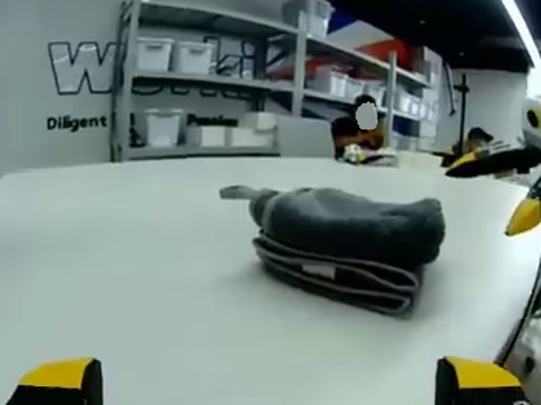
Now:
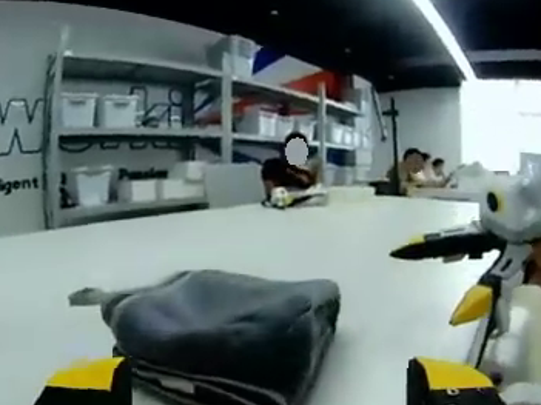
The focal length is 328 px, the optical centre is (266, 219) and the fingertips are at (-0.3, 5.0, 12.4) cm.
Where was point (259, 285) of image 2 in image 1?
[379, 202]
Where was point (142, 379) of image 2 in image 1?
[284, 266]
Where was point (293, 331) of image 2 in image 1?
[430, 223]
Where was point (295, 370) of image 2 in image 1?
[426, 256]
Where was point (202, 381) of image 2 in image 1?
[346, 263]
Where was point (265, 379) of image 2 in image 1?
[404, 261]
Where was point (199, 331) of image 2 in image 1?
[354, 219]
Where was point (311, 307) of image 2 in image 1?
[442, 208]
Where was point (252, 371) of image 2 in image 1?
[394, 254]
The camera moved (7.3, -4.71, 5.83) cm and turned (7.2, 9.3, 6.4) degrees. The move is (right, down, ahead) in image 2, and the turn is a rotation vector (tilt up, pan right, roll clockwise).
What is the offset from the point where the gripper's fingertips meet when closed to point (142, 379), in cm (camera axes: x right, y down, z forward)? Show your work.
Same point in image 1: (284, 266)
Lens distortion: too large to triangulate
Depth by eye ≈ 22.3 cm
Right of the camera ≈ -9.7 cm
Down from the camera ≈ 12.6 cm
From the fingertips = (right, down, depth) − fingertips = (-9.7, 12.6, 22.3) − (-0.3, 5.0, 12.4) = (-9.4, 7.6, 9.9) cm
If I closed now, would that point be between the fingertips? no
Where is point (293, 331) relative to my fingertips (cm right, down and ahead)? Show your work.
Same point in image 1: (430, 223)
Lens distortion: too large to triangulate
Depth by eye ≈ 19.1 cm
Right of the camera ≈ 1.7 cm
Down from the camera ≈ 6.8 cm
From the fingertips = (right, down, depth) − fingertips = (1.7, 6.8, 19.1) − (-0.3, 5.0, 12.4) = (2.0, 1.8, 6.7) cm
If I closed now, would that point be between the fingertips? no
